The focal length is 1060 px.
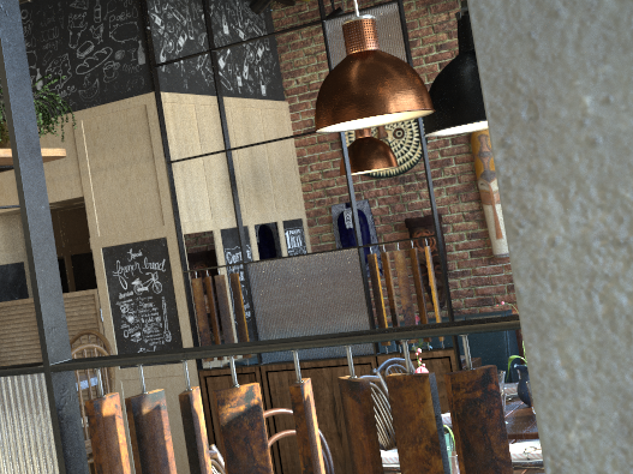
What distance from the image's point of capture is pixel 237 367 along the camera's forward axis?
244 inches

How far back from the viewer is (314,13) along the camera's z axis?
7.75m

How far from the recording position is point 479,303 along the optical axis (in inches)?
291

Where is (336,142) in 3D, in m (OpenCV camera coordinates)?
(0.14, -0.69, 7.75)

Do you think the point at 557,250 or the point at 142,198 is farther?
the point at 142,198

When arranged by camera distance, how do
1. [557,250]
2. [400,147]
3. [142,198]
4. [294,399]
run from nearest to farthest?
[557,250], [294,399], [142,198], [400,147]

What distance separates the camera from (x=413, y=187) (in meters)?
7.52

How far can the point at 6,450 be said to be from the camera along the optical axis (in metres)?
1.53

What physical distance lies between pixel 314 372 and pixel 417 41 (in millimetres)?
2667

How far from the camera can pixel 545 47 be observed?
1013 millimetres

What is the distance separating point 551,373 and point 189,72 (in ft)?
19.4

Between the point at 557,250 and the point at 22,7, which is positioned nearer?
the point at 557,250

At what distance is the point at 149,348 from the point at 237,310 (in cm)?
68

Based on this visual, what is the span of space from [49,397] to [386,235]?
20.5ft

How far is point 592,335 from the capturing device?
1016 mm

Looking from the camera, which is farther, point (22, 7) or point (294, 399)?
point (22, 7)

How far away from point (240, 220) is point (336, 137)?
1.82 meters

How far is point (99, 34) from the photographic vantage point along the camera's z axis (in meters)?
6.46

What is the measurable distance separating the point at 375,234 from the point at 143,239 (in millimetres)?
1916

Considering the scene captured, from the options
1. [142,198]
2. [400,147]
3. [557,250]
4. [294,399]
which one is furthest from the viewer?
[400,147]

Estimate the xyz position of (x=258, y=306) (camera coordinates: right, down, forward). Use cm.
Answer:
(-34, 40, 613)

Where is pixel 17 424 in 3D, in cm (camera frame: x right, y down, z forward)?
(-43, 27, 151)

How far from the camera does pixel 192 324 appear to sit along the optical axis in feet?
20.7
